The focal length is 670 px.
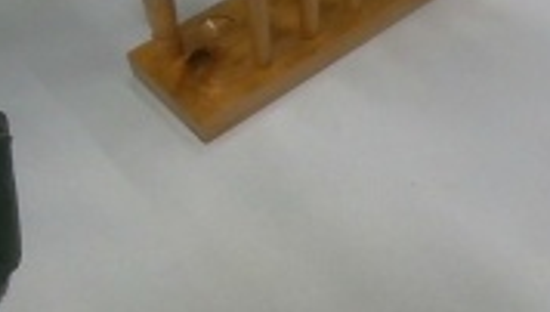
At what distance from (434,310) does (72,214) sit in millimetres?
155

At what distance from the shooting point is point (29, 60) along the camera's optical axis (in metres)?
0.364

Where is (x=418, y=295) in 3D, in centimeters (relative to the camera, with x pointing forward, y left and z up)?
(25.6, -5.3, -5.1)

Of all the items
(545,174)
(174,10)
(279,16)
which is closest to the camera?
(545,174)

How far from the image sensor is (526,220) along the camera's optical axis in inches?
10.70

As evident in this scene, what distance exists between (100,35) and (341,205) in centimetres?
17.7

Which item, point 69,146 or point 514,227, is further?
point 69,146

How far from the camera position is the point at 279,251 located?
0.893ft

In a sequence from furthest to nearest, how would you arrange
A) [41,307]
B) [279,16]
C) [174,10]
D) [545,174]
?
[279,16]
[174,10]
[545,174]
[41,307]

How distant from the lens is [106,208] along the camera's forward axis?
11.58 inches

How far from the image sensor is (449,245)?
0.879 feet

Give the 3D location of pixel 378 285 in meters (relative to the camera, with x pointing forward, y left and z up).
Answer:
(0.259, -0.039, -0.049)

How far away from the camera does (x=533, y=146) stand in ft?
0.972

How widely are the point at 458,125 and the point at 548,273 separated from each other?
0.262 feet

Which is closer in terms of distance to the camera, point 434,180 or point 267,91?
point 434,180

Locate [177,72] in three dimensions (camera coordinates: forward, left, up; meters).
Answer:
(0.323, 0.047, 0.041)

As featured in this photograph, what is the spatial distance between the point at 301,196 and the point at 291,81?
6.5 cm

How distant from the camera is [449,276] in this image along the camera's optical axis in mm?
259

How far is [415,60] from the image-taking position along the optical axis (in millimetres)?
338

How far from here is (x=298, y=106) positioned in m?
0.324

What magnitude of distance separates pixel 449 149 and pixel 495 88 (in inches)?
1.84

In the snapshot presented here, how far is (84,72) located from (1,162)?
282 millimetres

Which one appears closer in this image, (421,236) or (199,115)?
(421,236)
